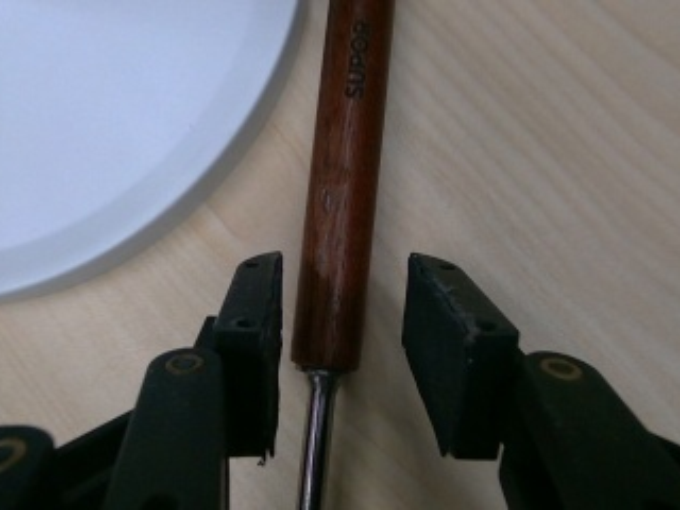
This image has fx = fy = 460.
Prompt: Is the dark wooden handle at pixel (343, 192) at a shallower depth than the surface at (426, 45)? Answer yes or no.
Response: yes

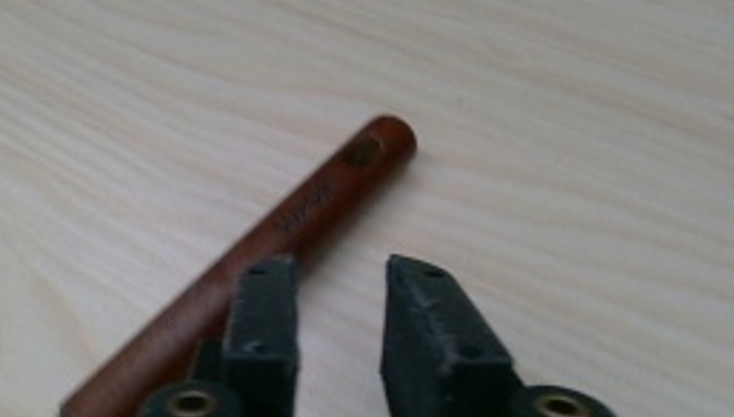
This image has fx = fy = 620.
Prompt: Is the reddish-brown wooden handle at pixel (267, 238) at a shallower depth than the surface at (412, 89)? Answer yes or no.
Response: yes

